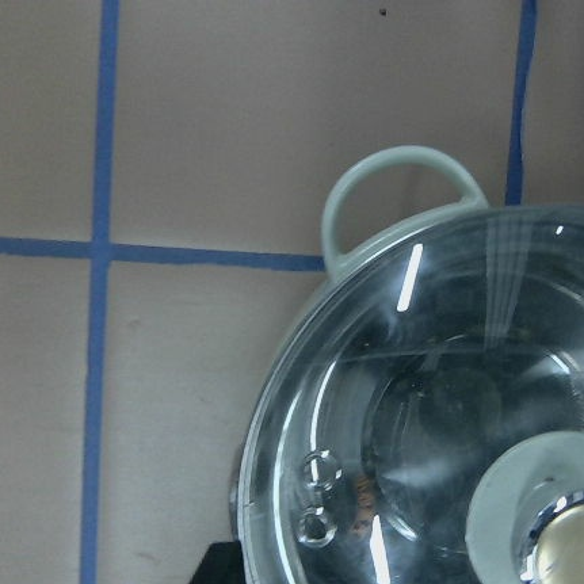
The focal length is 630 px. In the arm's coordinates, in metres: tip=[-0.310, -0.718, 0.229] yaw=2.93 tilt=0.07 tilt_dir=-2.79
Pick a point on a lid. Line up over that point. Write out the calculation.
Lid: pixel (362, 454)
Spot straight below the gripper: (387, 414)
Offset right in the image ≈ -0.013 m
Offset up in the image ≈ -0.020 m
Image right, in the arm's axes = (cos(yaw), sin(yaw)) = (cos(2.93), sin(2.93)) = (-0.978, 0.210)
Image up, in the arm's axes = (-sin(yaw), cos(yaw)) = (-0.210, -0.978)
Move = offset right * image right + offset up * image up = -0.013 * (-0.978, 0.210) + (-0.020) * (-0.210, -0.978) = (0.017, 0.017) m
New position = tip + move = (-0.310, -0.718) + (0.017, 0.017) = (-0.293, -0.701) m
Distance to move = sqrt(0.017^2 + 0.017^2) = 0.024 m
Lined up before moving (within 0.02 m)? 0.024 >= 0.02, so no
